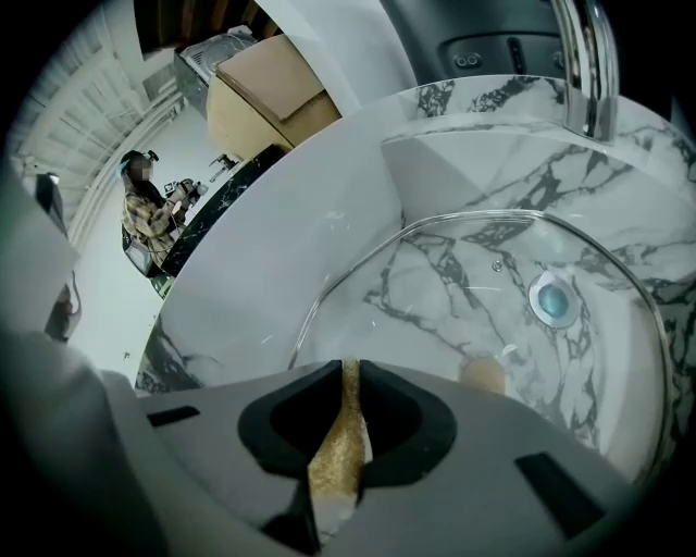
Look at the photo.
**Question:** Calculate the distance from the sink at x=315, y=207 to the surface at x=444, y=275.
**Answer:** Roughly 15.2 cm

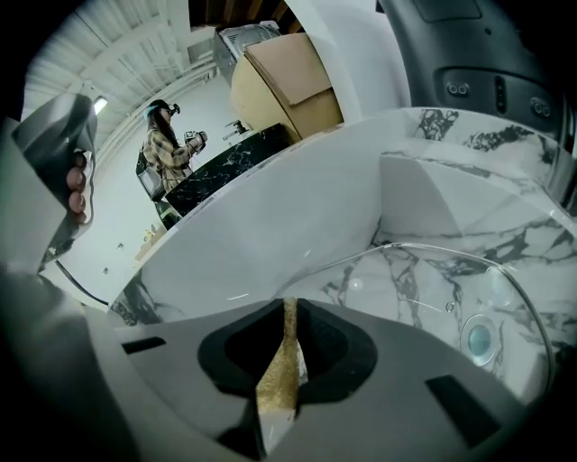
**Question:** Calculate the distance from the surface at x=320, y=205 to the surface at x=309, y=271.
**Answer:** Roughly 7.4 cm

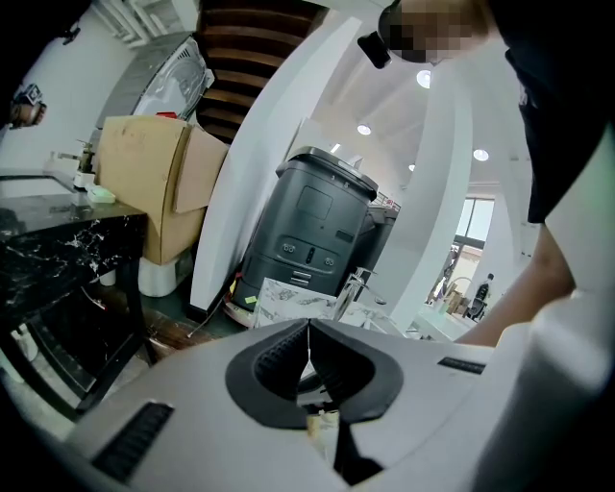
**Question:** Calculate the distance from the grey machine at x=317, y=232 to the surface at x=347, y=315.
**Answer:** Roughly 41.0 cm

